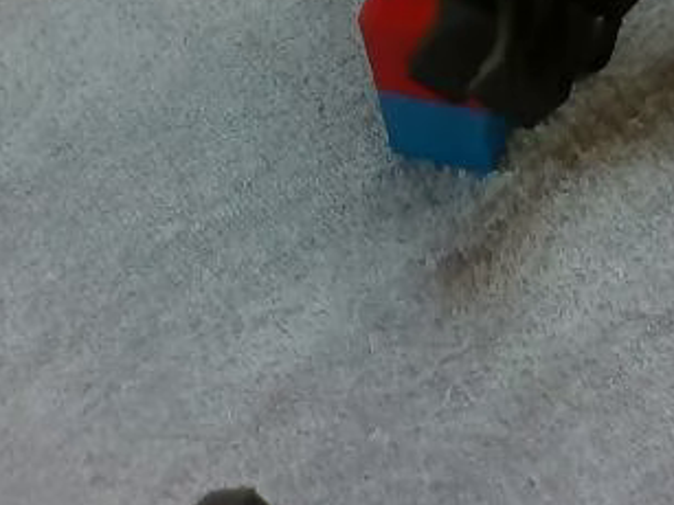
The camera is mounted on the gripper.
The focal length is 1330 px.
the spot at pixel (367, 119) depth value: 49.4 centimetres
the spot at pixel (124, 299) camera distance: 47.1 centimetres
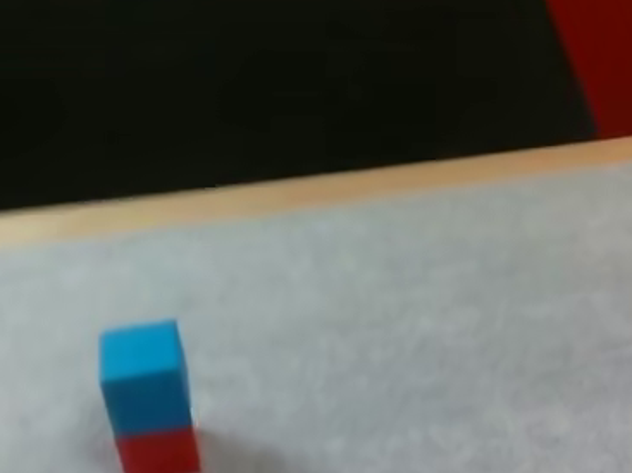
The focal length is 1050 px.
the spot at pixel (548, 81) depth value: 104.7 centimetres
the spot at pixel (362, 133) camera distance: 104.8 centimetres
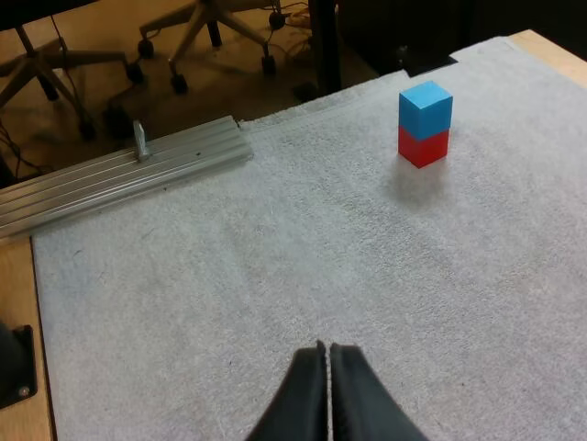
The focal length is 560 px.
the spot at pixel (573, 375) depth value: 42.4 centimetres
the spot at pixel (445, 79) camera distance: 71.5 centimetres
